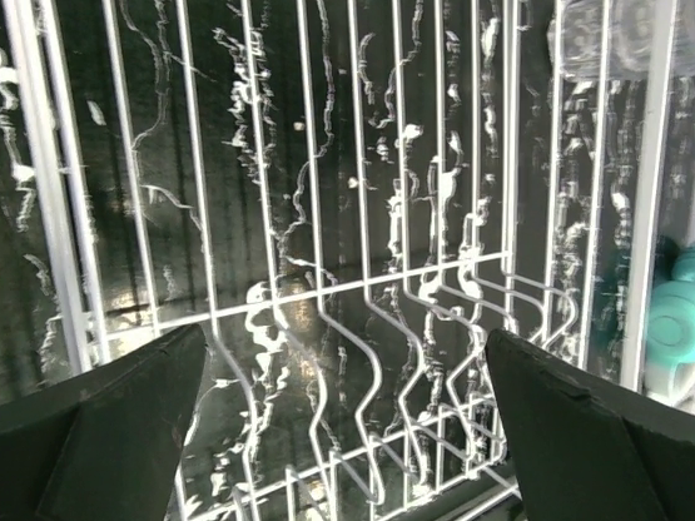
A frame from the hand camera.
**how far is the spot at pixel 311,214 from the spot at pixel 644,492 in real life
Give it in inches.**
9.3

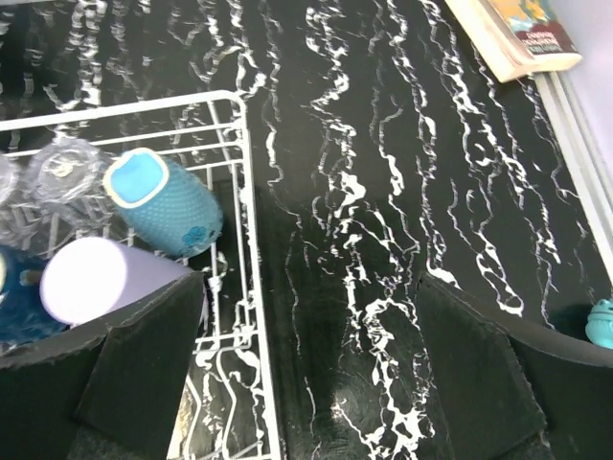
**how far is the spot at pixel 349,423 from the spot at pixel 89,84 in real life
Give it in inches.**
20.5

